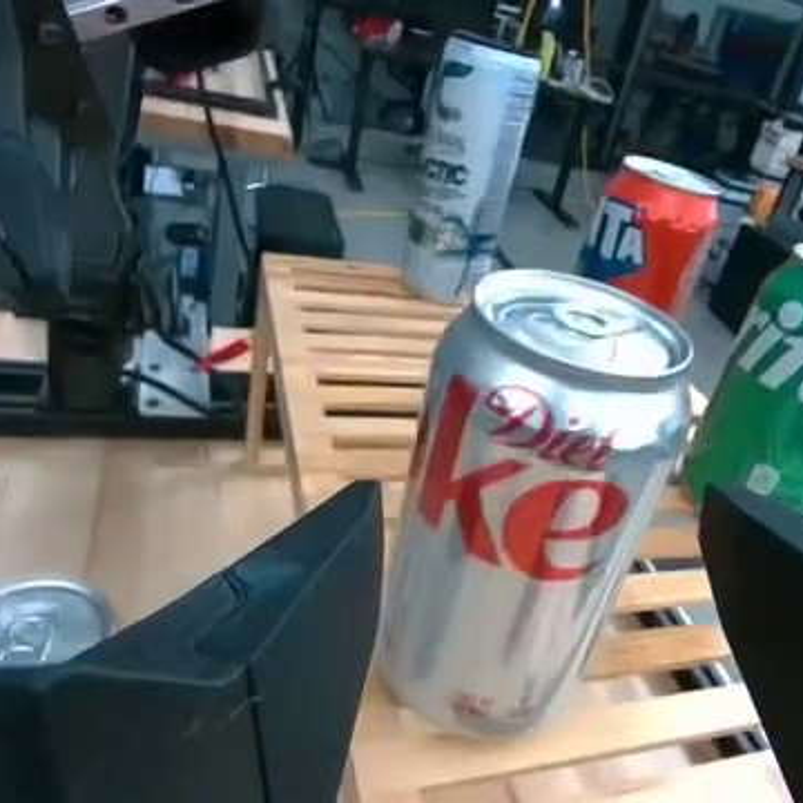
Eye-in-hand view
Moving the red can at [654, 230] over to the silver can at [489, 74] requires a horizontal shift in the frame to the left.
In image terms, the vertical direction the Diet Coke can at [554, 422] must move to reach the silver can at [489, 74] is up.
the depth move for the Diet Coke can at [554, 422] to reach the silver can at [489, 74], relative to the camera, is farther
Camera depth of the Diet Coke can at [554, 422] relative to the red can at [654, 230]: closer.
